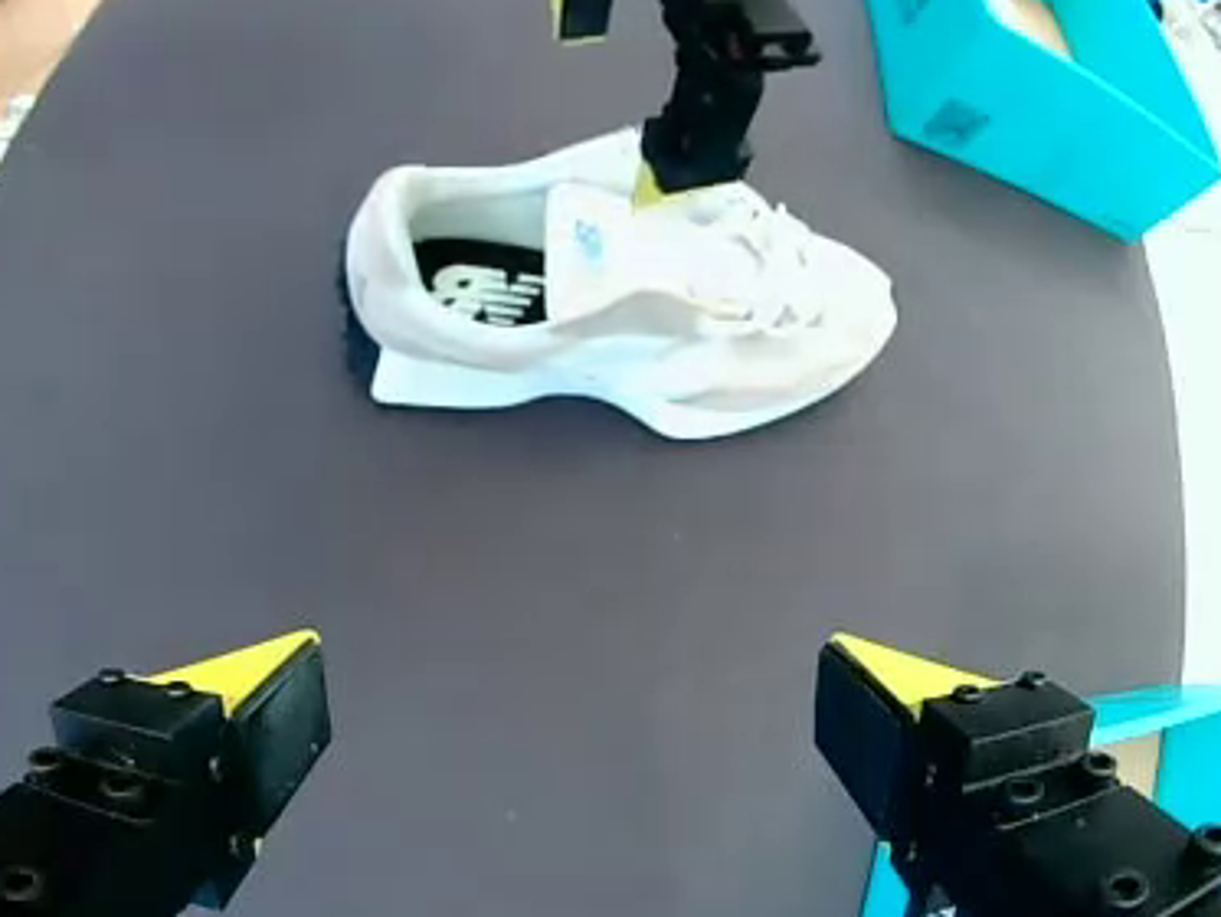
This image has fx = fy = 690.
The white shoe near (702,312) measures 12.2 centimetres across.
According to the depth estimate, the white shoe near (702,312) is 29.0 centimetres from the camera.
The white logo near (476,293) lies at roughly 32.5 centimetres from the camera.
